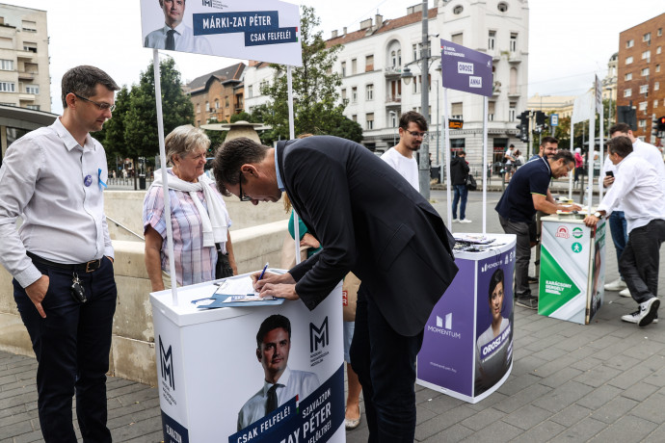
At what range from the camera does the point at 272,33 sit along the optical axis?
2.50 m

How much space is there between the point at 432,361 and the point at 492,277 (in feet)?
2.60

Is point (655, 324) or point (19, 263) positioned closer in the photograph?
point (19, 263)

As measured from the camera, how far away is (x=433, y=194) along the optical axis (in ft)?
84.4

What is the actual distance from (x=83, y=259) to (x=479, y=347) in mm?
2594

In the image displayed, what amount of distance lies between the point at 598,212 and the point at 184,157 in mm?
4273

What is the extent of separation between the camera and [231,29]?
2.28 m

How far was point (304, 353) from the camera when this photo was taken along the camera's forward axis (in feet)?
7.71

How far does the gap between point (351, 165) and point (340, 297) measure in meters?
0.98

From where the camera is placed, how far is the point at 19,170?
226 cm

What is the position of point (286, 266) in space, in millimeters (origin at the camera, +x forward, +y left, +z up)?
(2963, 273, -267)

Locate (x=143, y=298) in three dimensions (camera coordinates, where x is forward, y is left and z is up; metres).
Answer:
(3.72, 1.41, -0.57)

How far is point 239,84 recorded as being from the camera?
255 feet

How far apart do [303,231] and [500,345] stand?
6.03 feet

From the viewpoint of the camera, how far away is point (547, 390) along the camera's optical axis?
3752 millimetres

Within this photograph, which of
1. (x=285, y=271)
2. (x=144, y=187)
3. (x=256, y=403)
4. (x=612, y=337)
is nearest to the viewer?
(x=256, y=403)

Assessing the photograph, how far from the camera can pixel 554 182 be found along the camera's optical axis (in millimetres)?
32156

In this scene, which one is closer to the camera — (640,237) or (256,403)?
(256,403)

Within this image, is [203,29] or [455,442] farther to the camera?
[455,442]

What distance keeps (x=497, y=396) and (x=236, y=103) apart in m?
79.4

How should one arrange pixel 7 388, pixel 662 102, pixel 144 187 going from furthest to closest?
pixel 662 102 > pixel 144 187 > pixel 7 388

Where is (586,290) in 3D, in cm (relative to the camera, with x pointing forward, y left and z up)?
(520, -265, -72)

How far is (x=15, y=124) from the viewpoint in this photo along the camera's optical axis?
42.0 ft
